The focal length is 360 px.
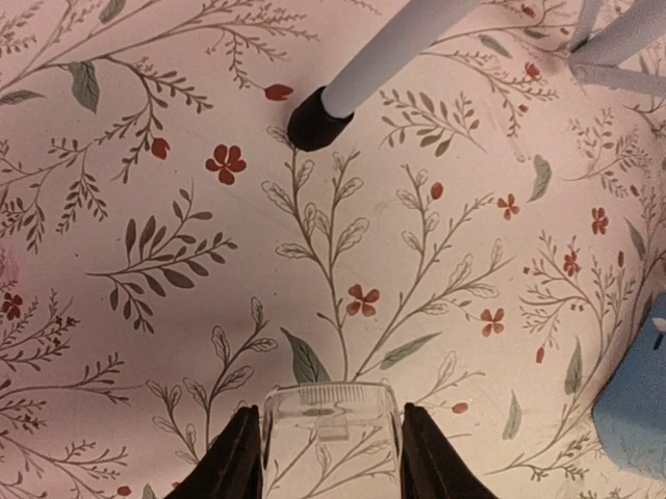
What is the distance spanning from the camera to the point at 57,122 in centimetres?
13.2

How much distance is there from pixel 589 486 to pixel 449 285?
0.585 feet

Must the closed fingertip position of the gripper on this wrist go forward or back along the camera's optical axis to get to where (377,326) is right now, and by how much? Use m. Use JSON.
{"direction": "forward", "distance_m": 0.048}

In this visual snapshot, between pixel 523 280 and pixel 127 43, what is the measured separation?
229 mm

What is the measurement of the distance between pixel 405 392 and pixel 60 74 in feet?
0.756

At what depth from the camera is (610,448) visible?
0.144 meters

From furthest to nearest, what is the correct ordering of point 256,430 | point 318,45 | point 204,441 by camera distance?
point 318,45
point 204,441
point 256,430

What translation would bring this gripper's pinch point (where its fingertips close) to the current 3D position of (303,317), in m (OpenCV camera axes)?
(-0.011, -0.023, 0.045)

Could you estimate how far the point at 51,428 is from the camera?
0.119m

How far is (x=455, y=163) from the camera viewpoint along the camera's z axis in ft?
0.500

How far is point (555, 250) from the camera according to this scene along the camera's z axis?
0.509 ft

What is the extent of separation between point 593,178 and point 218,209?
200 millimetres

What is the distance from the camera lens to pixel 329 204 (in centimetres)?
14.4

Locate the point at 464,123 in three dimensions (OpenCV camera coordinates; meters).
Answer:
(0.065, -0.058, 0.155)

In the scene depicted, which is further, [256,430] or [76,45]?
[76,45]

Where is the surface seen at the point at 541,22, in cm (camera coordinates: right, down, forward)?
(13.8, -14.5, 17.1)

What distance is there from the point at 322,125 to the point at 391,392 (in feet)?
0.360

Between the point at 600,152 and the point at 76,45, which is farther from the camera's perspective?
the point at 600,152

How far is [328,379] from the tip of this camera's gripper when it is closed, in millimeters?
44

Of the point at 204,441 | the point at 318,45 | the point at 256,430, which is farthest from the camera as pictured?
the point at 318,45

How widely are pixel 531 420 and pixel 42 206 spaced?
0.859 ft

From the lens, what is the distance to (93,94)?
0.445 ft

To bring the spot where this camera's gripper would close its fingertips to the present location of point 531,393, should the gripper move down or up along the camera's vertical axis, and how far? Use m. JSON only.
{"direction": "down", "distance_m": 0.022}

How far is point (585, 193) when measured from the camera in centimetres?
16.1

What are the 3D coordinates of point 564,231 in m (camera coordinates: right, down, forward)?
(0.122, -0.007, 0.157)

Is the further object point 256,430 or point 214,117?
point 214,117

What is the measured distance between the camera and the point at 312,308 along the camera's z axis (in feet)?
0.457
